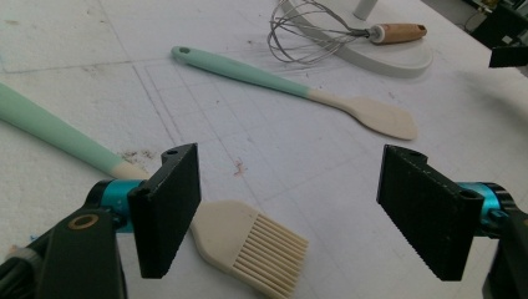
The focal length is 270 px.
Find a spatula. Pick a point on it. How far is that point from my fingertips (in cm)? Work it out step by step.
Where the fingertips would meet: at (287, 167), depth ≈ 11.4 cm
Spatula: at (381, 116), depth ≈ 23.6 cm
Ahead = object depth - fingertip depth = 23.6 - 11.4 = 12.2 cm
Right of the fingertips ≈ 9.3 cm
Down from the fingertips ≈ -3.6 cm
Total distance = sqrt(ahead^2 + right^2 + down^2) = sqrt(12.2^2 + 9.3^2 + (-3.6)^2) = 15.8 cm
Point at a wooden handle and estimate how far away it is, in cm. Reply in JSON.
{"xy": [395, 34], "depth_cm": 30.8}
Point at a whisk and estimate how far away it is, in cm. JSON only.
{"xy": [294, 30], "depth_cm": 28.3}
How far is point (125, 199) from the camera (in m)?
0.072
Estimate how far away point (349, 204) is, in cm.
16.5
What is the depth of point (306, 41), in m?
0.277
